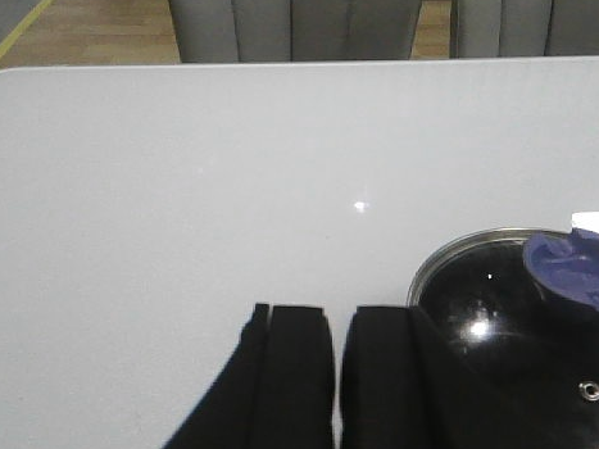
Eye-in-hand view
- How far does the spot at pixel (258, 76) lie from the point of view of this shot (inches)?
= 31.8
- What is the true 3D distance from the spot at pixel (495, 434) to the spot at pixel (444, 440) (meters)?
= 0.006
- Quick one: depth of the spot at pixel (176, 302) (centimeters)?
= 49.4
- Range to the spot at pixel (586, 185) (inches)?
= 23.9
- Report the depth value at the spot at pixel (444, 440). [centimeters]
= 7.7
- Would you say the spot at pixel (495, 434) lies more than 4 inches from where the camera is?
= No.
